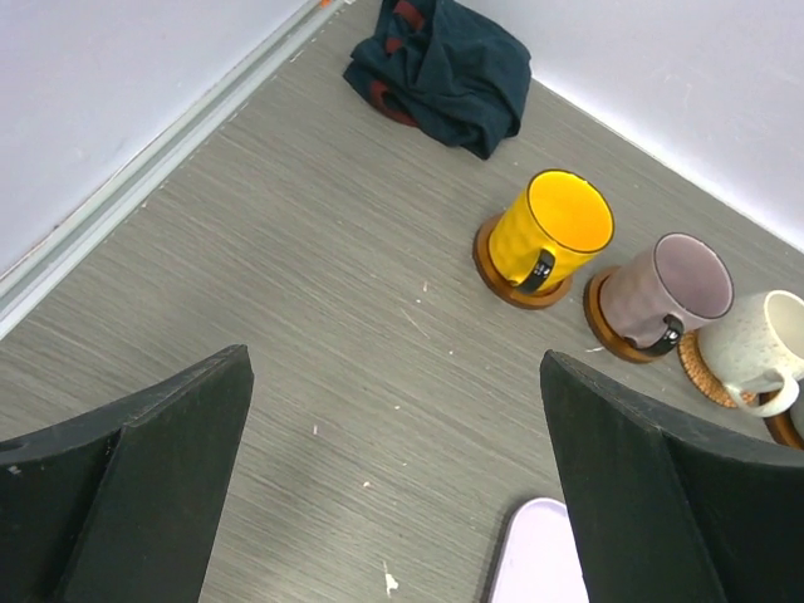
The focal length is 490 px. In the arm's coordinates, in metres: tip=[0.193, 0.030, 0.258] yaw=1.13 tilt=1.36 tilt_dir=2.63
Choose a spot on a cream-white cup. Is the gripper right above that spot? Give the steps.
Cream-white cup: at (751, 348)
Going straight down, the gripper lands at: (291, 470)
Error right in the picture ≈ 0.401 m
Error up in the picture ≈ 0.116 m
Picture right, in the arm's axes = (cos(yaw), sin(yaw)) = (cos(1.13), sin(1.13)) = (0.427, 0.904)
Picture up, in the arm's axes = (-sin(yaw), cos(yaw)) = (-0.904, 0.427)
Move = error right × picture right + error up × picture up = 0.401 × (0.427, 0.904) + 0.116 × (-0.904, 0.427) = (0.066, 0.412) m
New position = tip + move = (0.193, 0.030) + (0.066, 0.412) = (0.259, 0.442) m
Distance to move = √(0.066² + 0.412²) = 0.417 m
Lined up (within 0.02 m)? 0.417 ≥ 0.02, so no
